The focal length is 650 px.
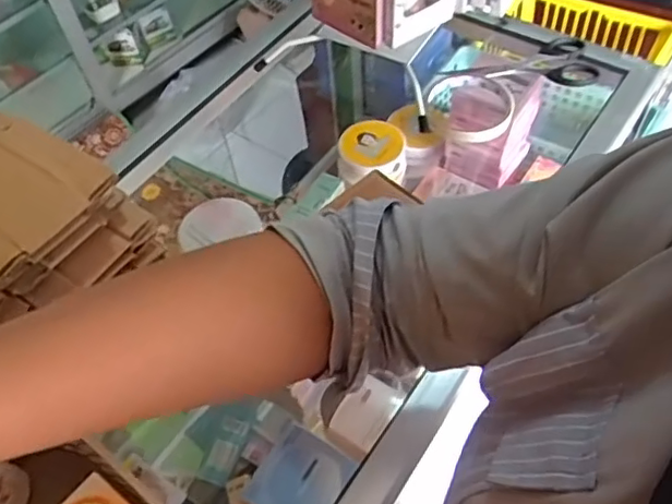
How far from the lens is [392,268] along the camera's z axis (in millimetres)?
327

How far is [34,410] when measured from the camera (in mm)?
267

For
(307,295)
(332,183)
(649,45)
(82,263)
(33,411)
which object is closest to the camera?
(33,411)

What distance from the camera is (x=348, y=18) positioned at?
21.52 inches

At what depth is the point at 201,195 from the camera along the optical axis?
1.942 metres

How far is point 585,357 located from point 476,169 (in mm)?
515

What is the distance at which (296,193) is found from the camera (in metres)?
0.871

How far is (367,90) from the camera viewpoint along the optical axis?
89.9 cm

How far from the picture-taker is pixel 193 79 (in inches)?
79.65

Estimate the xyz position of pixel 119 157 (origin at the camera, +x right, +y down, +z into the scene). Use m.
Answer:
(-0.676, -0.295, 2.019)

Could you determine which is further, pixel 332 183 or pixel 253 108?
pixel 253 108

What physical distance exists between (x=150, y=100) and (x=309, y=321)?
1.849 m

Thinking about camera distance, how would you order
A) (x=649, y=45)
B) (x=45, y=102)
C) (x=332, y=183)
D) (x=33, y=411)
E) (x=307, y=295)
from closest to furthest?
1. (x=33, y=411)
2. (x=307, y=295)
3. (x=332, y=183)
4. (x=649, y=45)
5. (x=45, y=102)

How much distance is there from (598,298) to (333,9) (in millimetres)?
369

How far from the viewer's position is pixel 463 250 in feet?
1.020

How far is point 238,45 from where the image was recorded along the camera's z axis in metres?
2.207

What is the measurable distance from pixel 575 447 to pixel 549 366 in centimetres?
3.7

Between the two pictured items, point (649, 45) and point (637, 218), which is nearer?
point (637, 218)

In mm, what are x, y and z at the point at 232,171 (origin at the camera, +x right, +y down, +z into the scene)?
(-334, -260, 2095)

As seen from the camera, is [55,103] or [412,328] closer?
[412,328]

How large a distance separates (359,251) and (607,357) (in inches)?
4.85

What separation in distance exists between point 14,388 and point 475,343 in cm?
21.2

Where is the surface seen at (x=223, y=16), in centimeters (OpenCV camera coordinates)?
(-36.6, -76.3, 210.0)
